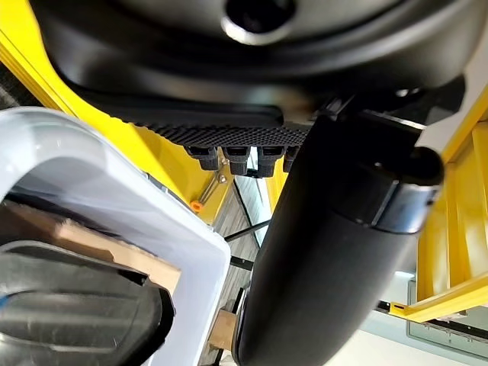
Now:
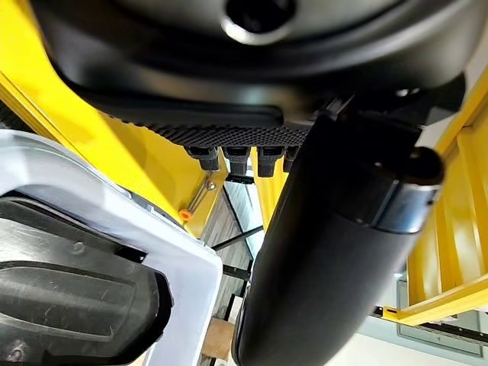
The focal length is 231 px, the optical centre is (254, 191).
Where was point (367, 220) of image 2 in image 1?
on the gripper
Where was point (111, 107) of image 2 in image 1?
on the gripper
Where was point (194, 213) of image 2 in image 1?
[205, 204]
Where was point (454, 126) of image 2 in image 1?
[469, 122]
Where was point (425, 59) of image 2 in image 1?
on the gripper
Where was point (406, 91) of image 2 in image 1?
on the gripper
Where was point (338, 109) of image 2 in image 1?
on the gripper
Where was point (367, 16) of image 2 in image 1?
on the gripper
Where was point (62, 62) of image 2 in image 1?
on the gripper
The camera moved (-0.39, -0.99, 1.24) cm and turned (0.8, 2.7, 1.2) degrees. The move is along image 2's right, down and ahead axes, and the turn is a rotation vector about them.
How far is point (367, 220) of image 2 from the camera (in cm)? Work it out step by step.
In image 1: it moves with the camera, so can't triangulate
Depth by eye ≈ 5.9 cm
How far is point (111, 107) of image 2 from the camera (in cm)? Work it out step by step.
In image 1: it moves with the camera, so can't triangulate
Depth by eye ≈ 6.2 cm
